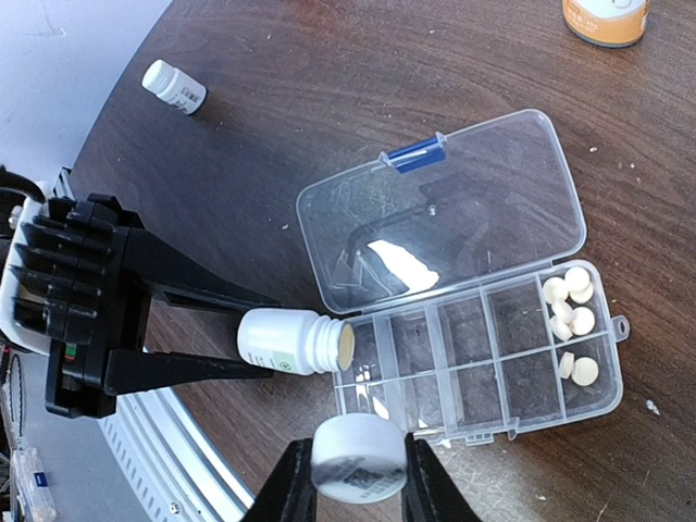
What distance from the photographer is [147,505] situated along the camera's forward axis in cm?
24.1

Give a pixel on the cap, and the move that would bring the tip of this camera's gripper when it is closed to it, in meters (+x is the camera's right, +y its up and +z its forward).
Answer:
(359,459), offset (0.000, 0.009, -0.017)

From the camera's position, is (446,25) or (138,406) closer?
(446,25)

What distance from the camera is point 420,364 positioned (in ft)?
0.556

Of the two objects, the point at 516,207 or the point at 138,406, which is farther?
the point at 138,406

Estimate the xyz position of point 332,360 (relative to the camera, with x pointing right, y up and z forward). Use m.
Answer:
(-0.009, -0.042, 0.149)

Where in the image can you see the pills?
(583, 321)

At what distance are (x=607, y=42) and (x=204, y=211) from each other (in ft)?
0.975

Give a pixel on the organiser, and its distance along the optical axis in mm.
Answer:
(479, 359), 157 mm

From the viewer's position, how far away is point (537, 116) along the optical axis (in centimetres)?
16.7

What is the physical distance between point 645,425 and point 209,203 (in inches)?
12.13

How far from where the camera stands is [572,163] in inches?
6.10

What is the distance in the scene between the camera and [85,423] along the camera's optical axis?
0.311m

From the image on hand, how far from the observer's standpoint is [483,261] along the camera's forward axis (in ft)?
0.548

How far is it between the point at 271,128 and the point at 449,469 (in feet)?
0.804

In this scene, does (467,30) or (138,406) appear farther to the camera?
(138,406)

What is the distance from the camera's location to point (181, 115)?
328mm

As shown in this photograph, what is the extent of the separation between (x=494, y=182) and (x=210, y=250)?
0.646ft

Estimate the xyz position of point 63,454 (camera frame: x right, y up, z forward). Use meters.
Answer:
(-0.388, -0.262, 0.338)

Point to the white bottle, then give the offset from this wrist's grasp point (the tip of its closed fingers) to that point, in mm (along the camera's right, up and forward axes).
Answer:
[294, 340], offset (-26, 20, 57)

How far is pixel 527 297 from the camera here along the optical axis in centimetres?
15.3
